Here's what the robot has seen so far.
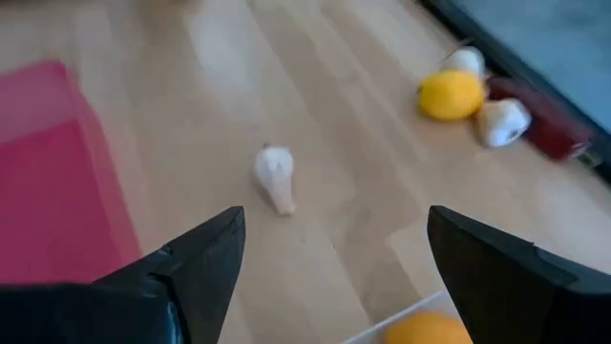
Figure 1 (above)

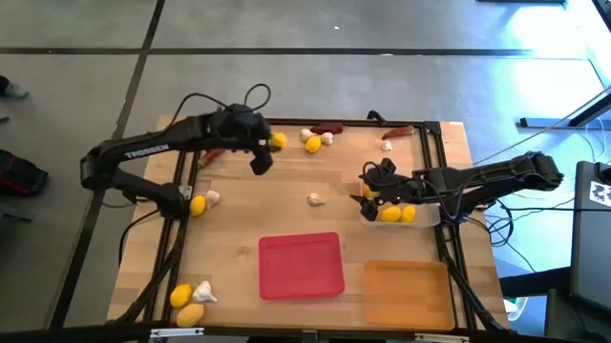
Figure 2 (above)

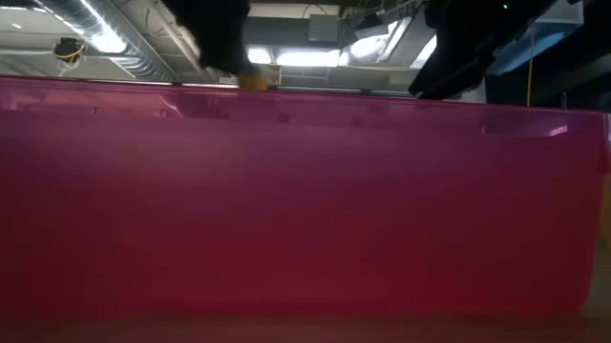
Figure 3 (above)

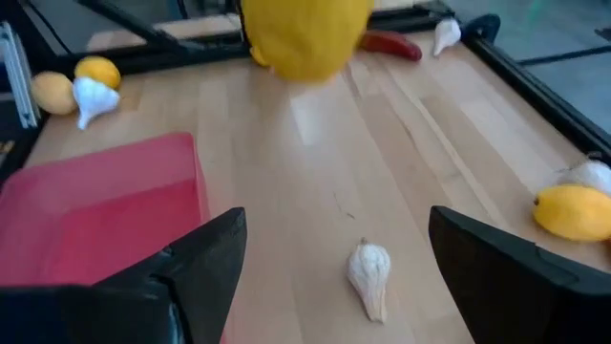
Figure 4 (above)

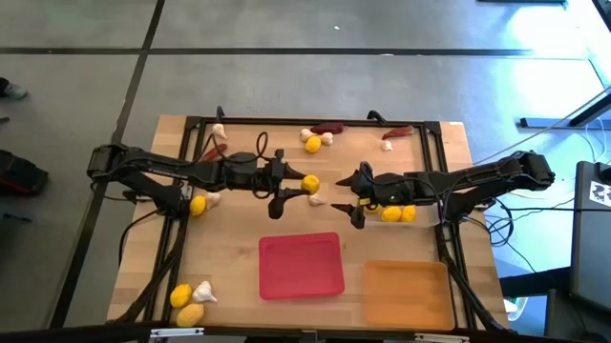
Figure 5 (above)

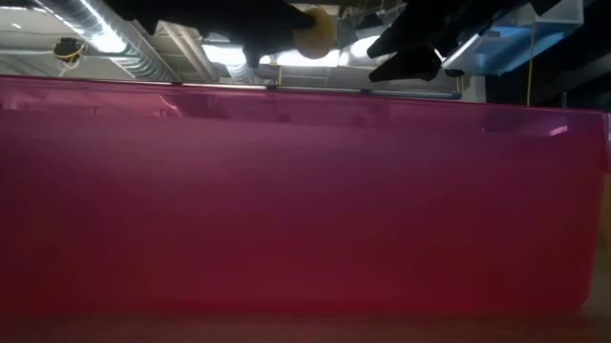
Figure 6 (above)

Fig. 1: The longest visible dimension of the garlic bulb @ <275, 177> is 5.9 cm.
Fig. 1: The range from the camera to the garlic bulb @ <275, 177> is 28.4 cm.
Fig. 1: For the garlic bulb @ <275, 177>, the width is 3.2 cm.
